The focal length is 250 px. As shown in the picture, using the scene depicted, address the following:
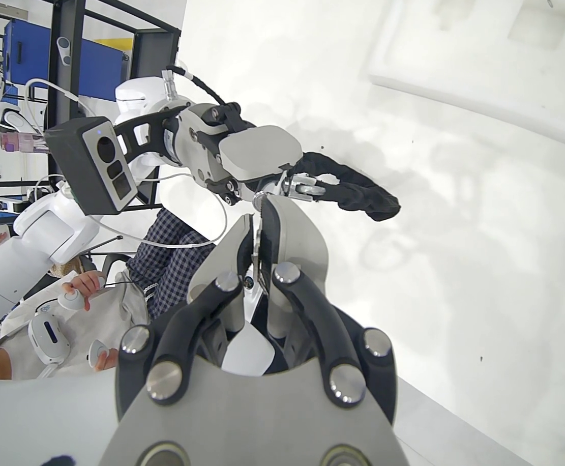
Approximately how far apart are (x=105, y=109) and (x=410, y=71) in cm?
251.8

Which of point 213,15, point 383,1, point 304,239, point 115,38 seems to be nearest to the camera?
point 304,239

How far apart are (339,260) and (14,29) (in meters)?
2.209

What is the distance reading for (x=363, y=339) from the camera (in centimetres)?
7.4

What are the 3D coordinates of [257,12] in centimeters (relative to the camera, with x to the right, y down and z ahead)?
(-4.7, -42.3, 41.8)

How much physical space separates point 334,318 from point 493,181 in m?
0.346

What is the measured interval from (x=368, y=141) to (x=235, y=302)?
1.184 ft

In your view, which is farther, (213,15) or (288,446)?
(213,15)

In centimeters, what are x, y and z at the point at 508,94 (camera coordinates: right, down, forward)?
(24.6, -14.9, 24.8)

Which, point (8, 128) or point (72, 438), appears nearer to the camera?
point (72, 438)

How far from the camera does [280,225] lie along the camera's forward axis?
0.108m

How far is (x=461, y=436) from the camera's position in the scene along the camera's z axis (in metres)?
0.947

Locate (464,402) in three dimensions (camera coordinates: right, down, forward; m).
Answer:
(0.264, 0.246, 0.363)

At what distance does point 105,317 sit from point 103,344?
0.300 ft

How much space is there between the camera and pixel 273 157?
161 millimetres

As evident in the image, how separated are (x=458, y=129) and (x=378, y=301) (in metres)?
0.272

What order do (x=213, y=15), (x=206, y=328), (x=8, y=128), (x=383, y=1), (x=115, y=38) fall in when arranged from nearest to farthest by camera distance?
(x=206, y=328) < (x=383, y=1) < (x=213, y=15) < (x=115, y=38) < (x=8, y=128)

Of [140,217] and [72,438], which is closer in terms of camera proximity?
[72,438]

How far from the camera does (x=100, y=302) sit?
2.563ft

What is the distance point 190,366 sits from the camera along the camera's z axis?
6.0 centimetres

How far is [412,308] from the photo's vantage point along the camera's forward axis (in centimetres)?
38.2

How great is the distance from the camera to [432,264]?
1.169ft

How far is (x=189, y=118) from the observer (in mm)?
194
